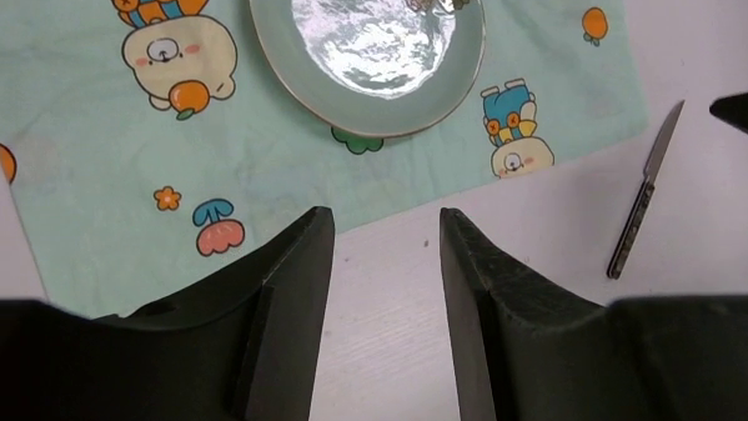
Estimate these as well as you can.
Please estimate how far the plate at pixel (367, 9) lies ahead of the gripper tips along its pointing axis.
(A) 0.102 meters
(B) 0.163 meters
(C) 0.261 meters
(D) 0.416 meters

C

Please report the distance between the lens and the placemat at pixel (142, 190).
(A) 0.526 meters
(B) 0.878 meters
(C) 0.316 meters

C

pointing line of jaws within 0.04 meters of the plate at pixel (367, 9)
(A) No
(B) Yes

A

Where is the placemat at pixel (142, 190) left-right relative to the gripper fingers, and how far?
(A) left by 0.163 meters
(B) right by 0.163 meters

A

